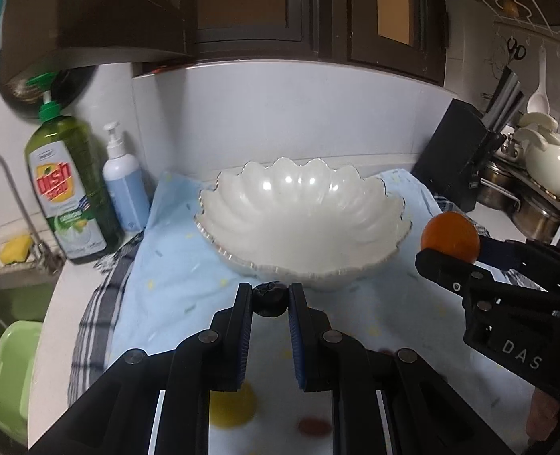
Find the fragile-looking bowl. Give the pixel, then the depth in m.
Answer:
(369, 227), 0.349 m

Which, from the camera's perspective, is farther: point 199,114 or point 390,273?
point 199,114

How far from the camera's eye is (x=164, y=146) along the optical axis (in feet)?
1.191

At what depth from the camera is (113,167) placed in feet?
0.946

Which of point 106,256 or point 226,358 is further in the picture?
point 106,256

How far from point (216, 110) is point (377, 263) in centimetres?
32.8

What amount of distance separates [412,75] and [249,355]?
698 mm

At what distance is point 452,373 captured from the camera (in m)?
0.177

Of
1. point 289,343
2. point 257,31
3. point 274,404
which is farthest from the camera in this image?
point 257,31

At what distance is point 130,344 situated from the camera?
0.668ft

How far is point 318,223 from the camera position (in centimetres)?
38.3

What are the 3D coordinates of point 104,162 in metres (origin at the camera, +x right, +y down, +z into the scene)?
(-0.263, -0.099, 0.294)

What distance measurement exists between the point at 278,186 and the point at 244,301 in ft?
1.119

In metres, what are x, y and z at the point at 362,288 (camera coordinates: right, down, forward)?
(0.101, 0.073, 0.282)

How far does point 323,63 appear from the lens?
0.369m

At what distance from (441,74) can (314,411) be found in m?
0.823

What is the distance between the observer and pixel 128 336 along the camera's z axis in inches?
8.27

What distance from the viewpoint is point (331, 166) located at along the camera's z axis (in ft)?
1.591

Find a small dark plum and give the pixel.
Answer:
(269,300)
